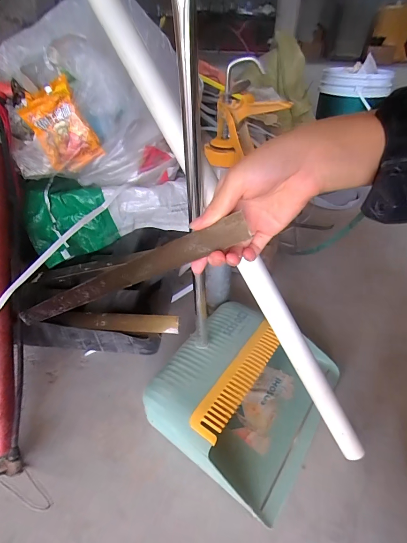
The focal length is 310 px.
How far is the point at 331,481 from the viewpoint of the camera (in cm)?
45.2

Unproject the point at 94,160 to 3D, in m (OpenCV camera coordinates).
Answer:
(-0.198, -0.202, 0.564)

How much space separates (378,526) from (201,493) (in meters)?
0.240

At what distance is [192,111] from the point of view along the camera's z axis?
11.69 inches

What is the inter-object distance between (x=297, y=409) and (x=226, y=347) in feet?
0.535

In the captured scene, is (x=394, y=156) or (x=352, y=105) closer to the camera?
(x=394, y=156)

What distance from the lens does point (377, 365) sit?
638 millimetres

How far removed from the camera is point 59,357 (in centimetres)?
61.3

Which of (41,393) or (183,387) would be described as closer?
(183,387)

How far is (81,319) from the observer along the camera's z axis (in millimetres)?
491

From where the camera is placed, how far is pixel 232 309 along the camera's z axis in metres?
0.600

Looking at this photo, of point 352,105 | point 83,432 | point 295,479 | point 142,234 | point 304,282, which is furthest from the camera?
point 352,105

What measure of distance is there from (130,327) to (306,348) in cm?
25.5

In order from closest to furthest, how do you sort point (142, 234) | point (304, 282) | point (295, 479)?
point (295, 479)
point (142, 234)
point (304, 282)

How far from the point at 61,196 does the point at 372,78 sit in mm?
1311

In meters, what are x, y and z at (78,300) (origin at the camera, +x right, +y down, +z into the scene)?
(-0.159, 0.037, 0.394)

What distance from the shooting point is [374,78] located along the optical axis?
1.244 m

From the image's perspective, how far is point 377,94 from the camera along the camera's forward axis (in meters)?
1.331

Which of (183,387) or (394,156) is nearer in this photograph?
(394,156)

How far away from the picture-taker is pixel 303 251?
81.5 cm

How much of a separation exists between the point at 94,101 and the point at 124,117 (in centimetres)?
6.9

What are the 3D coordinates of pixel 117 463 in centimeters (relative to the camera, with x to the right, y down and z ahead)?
(-13.1, 29.2, 47.2)

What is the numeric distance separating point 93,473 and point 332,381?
0.432 metres
